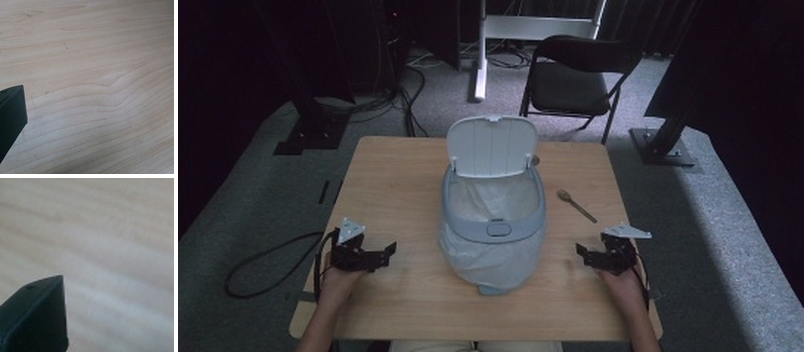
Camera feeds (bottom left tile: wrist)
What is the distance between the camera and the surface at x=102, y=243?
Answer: 167 millimeters from the camera.
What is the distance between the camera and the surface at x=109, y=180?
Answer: 193 millimeters from the camera.
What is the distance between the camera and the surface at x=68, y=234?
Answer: 176 millimeters from the camera.
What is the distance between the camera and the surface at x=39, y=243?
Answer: 177 millimeters from the camera.
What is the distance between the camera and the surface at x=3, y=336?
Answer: 67 millimeters from the camera.
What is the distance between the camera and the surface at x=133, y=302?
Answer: 143 millimeters from the camera.
